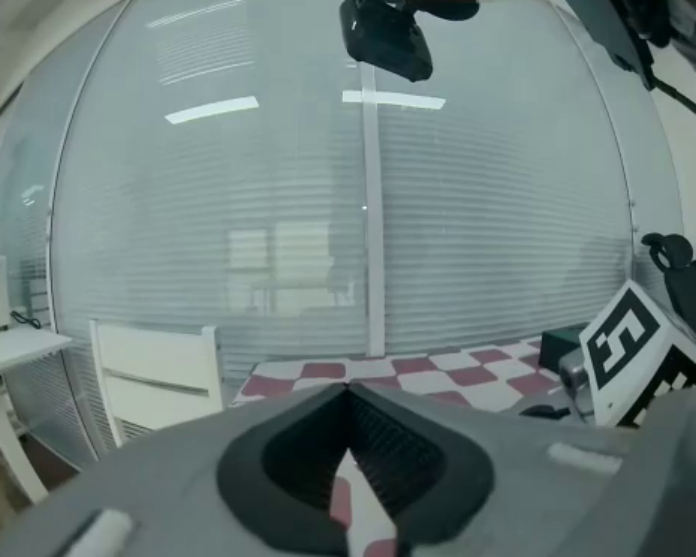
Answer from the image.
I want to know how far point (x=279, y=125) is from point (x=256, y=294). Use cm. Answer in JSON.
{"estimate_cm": 37.2}

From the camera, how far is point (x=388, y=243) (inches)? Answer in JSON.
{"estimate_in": 18.5}

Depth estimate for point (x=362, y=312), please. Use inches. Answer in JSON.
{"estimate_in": 18.7}

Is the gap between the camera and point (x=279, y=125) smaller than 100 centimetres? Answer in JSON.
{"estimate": true}

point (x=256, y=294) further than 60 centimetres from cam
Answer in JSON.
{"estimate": false}

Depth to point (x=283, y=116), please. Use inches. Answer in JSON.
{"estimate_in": 16.3}

